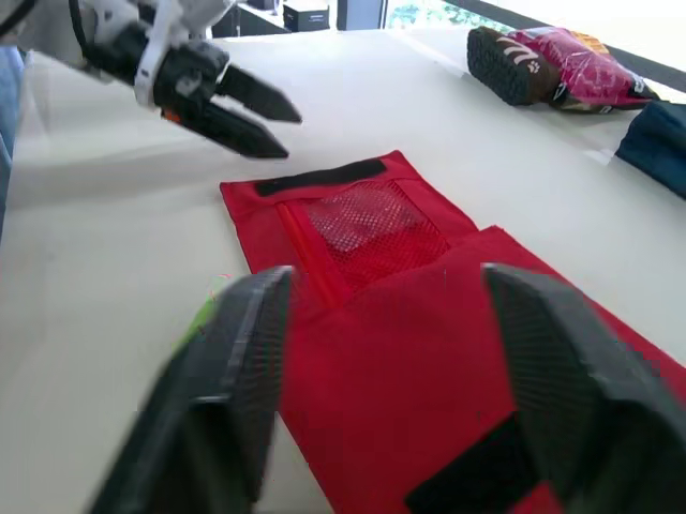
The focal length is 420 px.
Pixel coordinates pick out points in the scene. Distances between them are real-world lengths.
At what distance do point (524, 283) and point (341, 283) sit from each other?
201 millimetres

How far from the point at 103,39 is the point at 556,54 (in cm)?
51.1

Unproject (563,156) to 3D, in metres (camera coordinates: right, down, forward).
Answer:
(0.240, -0.109, 0.454)

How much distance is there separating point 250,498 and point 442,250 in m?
0.257

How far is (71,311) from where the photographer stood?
26.2cm

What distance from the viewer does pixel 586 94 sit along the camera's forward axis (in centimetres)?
50.1

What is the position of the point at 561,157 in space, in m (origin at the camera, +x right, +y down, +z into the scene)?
(0.236, -0.108, 0.452)

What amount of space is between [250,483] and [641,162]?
1.683 ft

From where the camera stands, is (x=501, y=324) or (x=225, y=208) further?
(x=225, y=208)

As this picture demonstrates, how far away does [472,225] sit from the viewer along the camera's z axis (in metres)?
0.334

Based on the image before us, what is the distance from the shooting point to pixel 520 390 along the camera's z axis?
3.37 inches

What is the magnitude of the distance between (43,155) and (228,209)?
0.204 meters

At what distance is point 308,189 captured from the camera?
14.36 inches

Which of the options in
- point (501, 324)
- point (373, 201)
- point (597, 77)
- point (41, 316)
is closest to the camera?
point (501, 324)

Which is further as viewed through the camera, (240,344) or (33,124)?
(33,124)

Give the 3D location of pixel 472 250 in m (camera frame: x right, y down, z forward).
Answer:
(0.092, -0.005, 0.302)

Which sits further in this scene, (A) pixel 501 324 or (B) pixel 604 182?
(B) pixel 604 182

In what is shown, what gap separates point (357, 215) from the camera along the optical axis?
33.5 cm

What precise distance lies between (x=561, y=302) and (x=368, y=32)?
0.787 meters

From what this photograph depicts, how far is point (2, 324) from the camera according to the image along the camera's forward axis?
251 millimetres

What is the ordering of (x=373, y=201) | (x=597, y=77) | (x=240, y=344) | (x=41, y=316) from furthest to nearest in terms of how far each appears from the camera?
(x=597, y=77) > (x=373, y=201) > (x=41, y=316) > (x=240, y=344)

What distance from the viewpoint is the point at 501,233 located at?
32.5cm

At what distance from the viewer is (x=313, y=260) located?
0.295m
